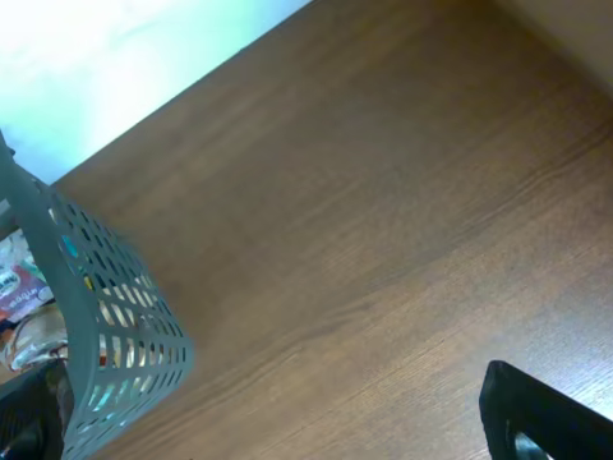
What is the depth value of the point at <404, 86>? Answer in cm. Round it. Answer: 57
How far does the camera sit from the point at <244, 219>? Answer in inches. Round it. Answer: 22
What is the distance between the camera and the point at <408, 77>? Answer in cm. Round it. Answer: 57
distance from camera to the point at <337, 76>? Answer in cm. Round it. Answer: 59
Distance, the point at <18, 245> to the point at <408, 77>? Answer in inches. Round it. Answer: 21
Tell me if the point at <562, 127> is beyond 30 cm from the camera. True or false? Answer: true
